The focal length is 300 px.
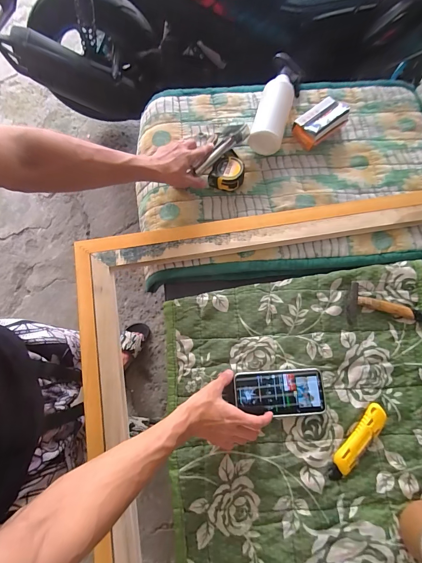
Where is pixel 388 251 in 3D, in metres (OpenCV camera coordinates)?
(0.360, -0.060, 0.623)

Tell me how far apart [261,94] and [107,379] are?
2.307 feet

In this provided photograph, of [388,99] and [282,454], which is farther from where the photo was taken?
[388,99]

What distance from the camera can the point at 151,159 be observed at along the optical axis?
525 millimetres

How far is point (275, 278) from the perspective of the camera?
0.610m

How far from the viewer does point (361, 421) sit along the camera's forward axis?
1.755ft

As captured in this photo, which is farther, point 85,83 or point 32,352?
point 85,83

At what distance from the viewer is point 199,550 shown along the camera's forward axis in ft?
1.573

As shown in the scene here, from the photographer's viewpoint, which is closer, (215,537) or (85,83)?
(215,537)

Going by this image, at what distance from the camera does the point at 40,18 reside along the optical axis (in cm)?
110.6

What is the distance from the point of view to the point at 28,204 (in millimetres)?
1479

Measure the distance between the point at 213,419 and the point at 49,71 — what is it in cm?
127.3

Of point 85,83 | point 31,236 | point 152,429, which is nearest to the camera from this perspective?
point 152,429

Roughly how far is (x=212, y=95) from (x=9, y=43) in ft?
2.592

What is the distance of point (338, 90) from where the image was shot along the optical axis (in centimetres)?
73.2

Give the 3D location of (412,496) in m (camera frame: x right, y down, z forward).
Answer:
(0.337, 0.362, 0.510)

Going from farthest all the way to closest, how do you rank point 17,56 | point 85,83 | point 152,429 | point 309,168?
point 85,83 > point 17,56 > point 309,168 > point 152,429

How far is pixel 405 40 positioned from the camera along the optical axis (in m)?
1.005

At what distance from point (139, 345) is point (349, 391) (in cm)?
88.2

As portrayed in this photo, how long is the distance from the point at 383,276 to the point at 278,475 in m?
0.419

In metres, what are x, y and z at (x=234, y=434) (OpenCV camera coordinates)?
(0.036, 0.243, 0.474)

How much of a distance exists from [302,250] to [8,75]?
2091 millimetres

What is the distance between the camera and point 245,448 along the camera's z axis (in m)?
0.519
